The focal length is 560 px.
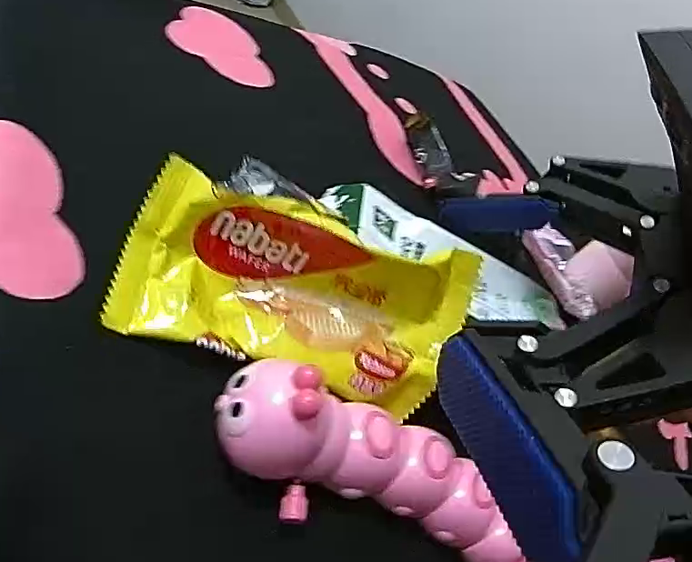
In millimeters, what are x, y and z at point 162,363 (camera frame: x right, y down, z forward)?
(-59, 28, 176)

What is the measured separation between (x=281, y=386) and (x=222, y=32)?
11.17 inches

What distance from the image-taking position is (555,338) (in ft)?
0.643

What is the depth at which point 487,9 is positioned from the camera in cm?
103.0

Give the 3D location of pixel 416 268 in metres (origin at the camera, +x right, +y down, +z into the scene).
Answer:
(0.026, -0.004, 0.200)

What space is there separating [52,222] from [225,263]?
0.214 feet

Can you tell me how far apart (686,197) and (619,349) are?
0.064 meters

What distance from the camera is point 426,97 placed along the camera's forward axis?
0.484 m

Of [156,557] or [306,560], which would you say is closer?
[156,557]

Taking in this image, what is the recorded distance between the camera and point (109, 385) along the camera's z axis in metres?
0.160

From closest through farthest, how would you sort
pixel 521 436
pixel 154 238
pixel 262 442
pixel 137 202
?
pixel 521 436, pixel 262 442, pixel 154 238, pixel 137 202

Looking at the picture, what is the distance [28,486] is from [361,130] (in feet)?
1.004

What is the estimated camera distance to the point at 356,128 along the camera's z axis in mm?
369

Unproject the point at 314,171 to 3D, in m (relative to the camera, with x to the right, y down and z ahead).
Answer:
(-0.017, -0.060, 0.303)

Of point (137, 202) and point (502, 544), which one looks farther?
point (137, 202)

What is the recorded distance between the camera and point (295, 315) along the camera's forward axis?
0.194 meters

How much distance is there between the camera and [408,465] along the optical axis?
183mm

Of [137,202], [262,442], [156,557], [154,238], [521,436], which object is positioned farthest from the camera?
[137,202]

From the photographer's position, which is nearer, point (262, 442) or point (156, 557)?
point (156, 557)

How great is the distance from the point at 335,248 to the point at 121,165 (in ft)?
0.334

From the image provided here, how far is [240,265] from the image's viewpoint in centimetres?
18.8

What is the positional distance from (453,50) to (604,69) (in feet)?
1.286

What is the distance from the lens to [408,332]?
208 millimetres
